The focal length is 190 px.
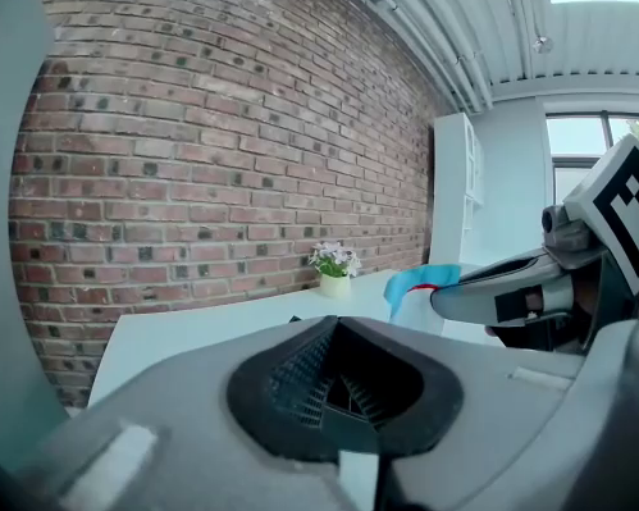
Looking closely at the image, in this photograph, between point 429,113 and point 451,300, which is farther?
point 429,113

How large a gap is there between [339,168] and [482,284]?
30.85 inches

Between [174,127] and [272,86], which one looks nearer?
[174,127]

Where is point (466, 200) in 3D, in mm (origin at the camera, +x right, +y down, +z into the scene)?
(1104, -383, 1178)

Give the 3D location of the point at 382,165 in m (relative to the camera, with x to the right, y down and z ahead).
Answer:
(0.346, -0.490, 0.954)

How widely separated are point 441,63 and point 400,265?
1.846 meters

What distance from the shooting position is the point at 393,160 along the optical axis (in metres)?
1.008

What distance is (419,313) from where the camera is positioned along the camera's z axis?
0.150 metres

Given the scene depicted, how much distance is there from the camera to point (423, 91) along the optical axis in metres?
1.124

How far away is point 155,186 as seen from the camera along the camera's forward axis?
0.420 m

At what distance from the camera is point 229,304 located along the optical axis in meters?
0.603

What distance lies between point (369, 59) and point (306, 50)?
47.0cm

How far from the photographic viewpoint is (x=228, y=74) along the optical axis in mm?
429

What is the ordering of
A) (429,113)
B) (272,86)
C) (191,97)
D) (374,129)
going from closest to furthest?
(191,97), (272,86), (374,129), (429,113)

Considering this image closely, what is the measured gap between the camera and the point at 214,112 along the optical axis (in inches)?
17.69

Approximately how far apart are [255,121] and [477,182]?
1.928m

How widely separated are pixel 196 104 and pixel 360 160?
718mm

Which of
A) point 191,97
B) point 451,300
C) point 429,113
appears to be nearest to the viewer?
point 451,300

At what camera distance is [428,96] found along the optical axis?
118.4cm

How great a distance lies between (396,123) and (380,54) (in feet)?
1.574

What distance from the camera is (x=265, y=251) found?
66.7 centimetres

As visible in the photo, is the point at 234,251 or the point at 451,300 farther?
the point at 234,251

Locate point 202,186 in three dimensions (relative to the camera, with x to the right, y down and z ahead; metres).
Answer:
(-0.344, -0.192, 0.498)
